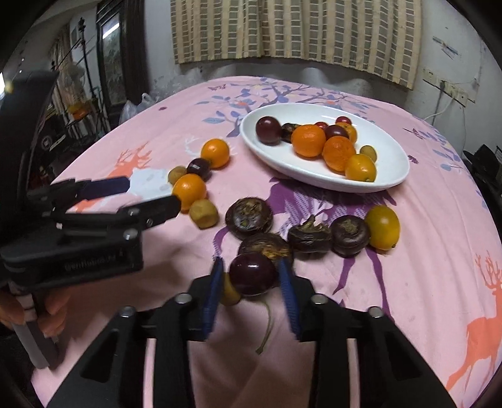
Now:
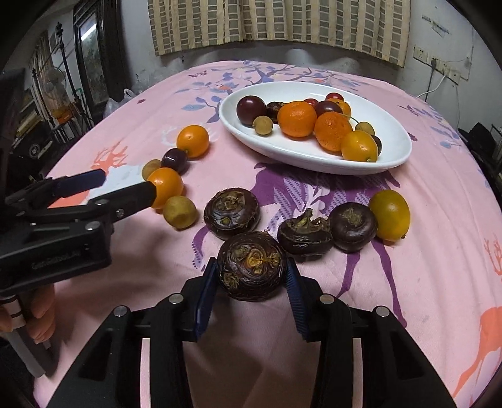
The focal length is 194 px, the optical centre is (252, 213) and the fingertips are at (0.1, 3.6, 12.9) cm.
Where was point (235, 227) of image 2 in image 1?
[252, 229]
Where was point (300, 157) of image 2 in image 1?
[309, 175]
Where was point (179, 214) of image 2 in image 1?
[204, 215]
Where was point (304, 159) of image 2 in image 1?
[312, 177]
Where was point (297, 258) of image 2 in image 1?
[302, 255]
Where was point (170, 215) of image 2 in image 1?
[196, 214]
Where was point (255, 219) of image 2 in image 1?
[269, 224]
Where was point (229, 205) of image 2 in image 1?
[248, 210]
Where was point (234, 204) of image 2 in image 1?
[252, 210]
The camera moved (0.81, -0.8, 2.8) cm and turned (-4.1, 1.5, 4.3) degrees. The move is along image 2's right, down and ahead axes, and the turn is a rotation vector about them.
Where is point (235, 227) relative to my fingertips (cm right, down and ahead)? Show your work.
In image 1: (252, 229)
Lens distortion: small
Without the rotation = (252, 229) rotated by (4.1, -1.5, -4.3) degrees = (248, 215)
Parallax in x = 248 - 235 = 13 px
Pixels from centre = 248 - 252 = -4 px
Depth = (focal length * move right - pixels from centre * move ahead) / parallax = (194 * 0.81 - (-4) * 2.8) / 13 = (157.14 - (-11.2)) / 13 = 168.34 / 13 = 12.9 cm
Right of the camera = (x - centre x) * depth / focal length = (235 - 252) * 12.9 / 194 = -1.1 cm
Down from the camera = (y - centre y) * depth / focal length = (227 - 213) * 12.9 / 194 = 0.9 cm
From the fingertips = (right, down, depth) - fingertips = (-1.1, 0.9, 12.9) - (0.1, 3.6, 12.9) = (-1.2, -2.7, 0.0) cm
Between the fingers? no
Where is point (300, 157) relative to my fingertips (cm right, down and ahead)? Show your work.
In image 1: (309, 175)
Lens distortion: small
Without the rotation = (309, 175) rotated by (4.1, -1.5, -4.3) degrees = (301, 157)
Parallax in x = 301 - 300 = 1 px, too small to triangulate
Depth by eye: about 14.4 cm
Right of the camera: about 3.8 cm
Down from the camera: about -4.5 cm
From the fingertips = (right, down, depth) - fingertips = (3.8, -4.5, 14.4) - (0.1, 3.6, 12.9) = (3.7, -8.1, 1.5) cm
Between the fingers? no
